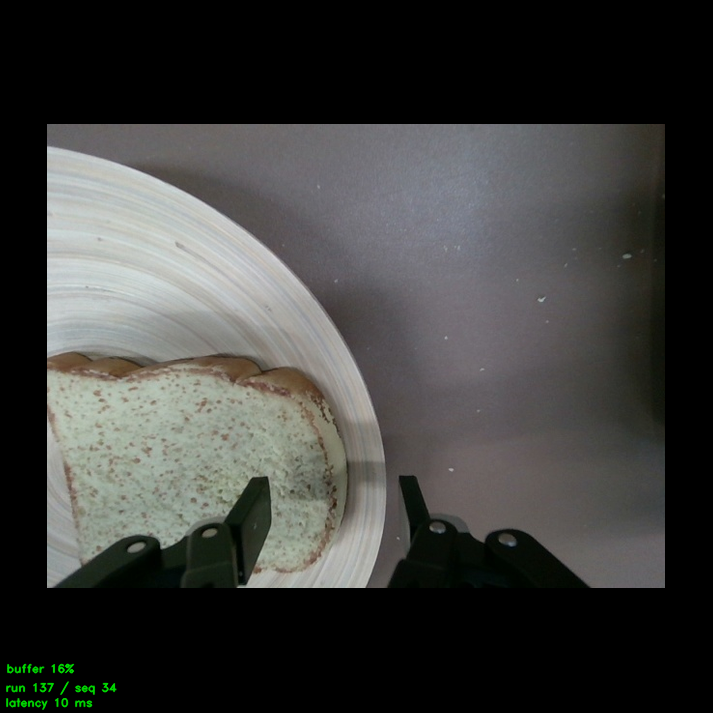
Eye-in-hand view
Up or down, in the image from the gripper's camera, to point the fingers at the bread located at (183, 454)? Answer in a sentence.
Pointing the TCP at the bread located at (183, 454) means moving it in the image up.
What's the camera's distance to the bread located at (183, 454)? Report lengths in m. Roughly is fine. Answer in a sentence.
From where the picture was taken, the bread located at (183, 454) is about 0.18m away.
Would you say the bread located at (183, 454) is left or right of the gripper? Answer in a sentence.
Measured against the claw, the bread located at (183, 454) lies left.
